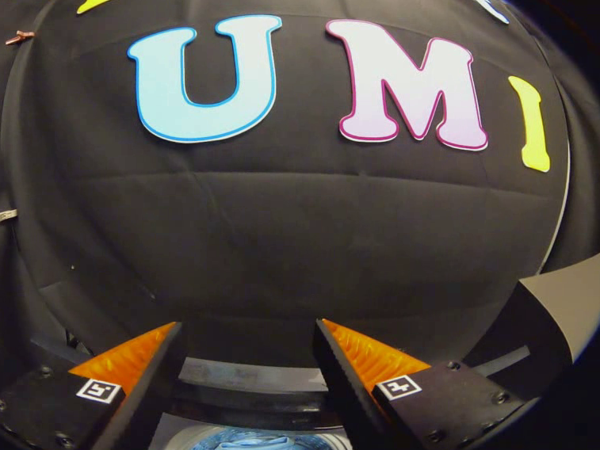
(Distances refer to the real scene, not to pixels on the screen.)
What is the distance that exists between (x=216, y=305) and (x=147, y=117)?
0.49 meters

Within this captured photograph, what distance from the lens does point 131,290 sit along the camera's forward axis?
1.773ft

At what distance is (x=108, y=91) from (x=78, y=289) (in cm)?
65.6

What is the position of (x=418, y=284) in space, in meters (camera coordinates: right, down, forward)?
(0.281, 0.156, 0.549)

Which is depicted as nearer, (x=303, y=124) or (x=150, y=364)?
(x=150, y=364)

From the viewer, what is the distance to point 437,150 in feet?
1.49

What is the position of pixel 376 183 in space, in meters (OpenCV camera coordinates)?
(0.147, -0.088, 0.470)

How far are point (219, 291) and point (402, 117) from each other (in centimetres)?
55.9

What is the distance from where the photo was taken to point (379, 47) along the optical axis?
384 mm

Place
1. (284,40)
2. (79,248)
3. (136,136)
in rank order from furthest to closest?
(79,248)
(136,136)
(284,40)

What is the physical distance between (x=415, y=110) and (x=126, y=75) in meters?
0.59

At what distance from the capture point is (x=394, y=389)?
0.230ft

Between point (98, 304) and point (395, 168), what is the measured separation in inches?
34.67

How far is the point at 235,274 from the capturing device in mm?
517

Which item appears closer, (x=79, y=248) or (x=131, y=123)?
(x=131, y=123)

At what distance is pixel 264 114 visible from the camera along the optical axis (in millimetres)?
417

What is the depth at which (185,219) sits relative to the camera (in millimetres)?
471

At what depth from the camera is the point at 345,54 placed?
38.9 cm

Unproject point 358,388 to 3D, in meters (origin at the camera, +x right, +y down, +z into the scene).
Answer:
(0.027, 0.072, 0.080)

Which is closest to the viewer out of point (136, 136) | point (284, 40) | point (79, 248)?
point (284, 40)

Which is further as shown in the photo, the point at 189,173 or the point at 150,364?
the point at 189,173

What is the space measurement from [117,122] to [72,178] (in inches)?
7.97

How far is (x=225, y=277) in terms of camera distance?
51.9 cm
